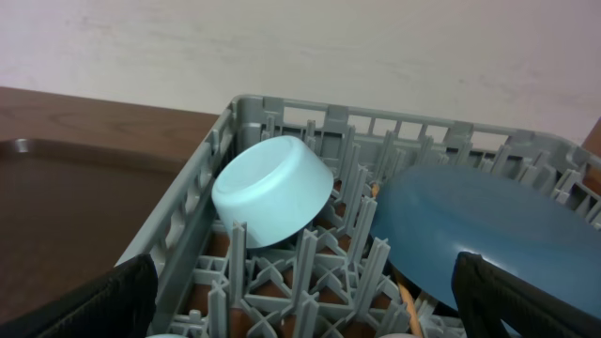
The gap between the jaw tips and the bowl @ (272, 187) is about 6 in.
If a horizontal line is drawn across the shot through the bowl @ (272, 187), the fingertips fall below it.
